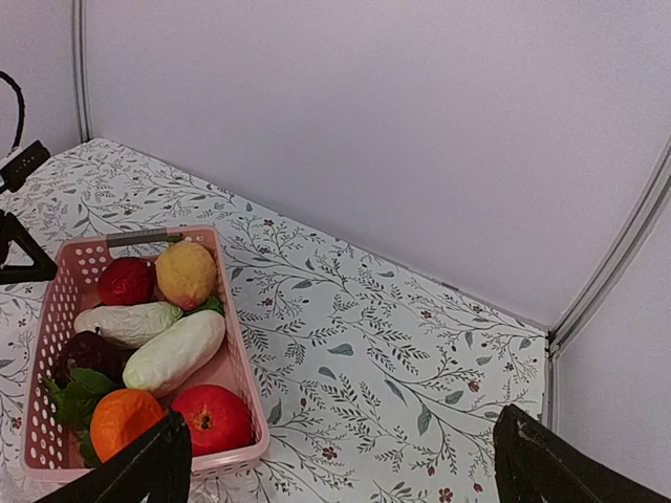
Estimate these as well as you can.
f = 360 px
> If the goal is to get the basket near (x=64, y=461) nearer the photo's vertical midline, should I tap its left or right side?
left
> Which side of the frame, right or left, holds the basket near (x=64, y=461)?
left
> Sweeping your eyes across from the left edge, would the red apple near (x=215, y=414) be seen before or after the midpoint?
before
